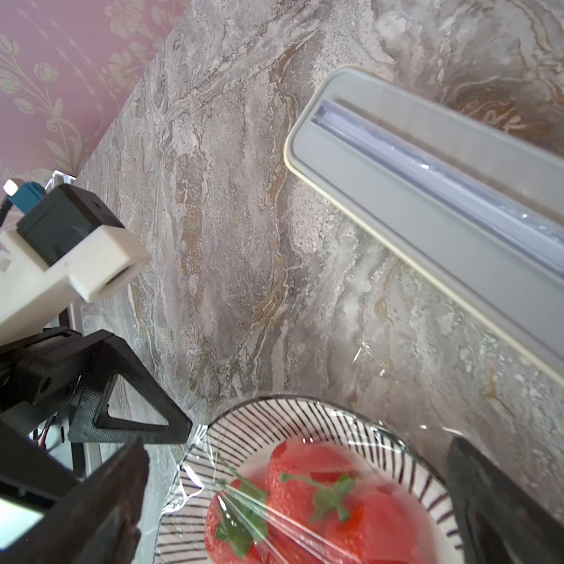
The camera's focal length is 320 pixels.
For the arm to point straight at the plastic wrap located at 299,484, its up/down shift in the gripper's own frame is 5.8 cm down.
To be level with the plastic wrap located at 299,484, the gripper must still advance 2.8 cm.
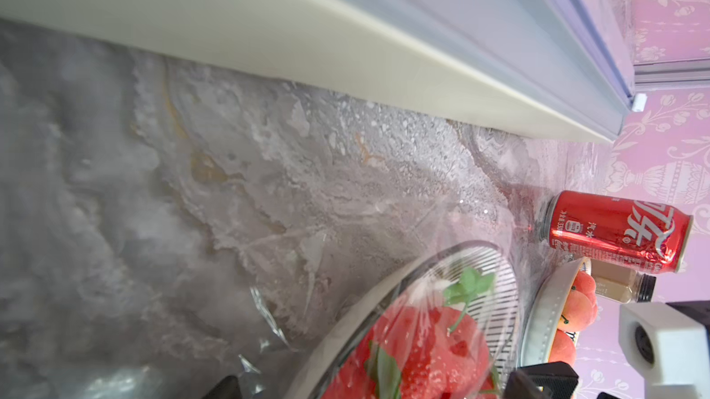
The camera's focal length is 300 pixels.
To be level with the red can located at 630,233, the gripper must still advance 19.1 cm.
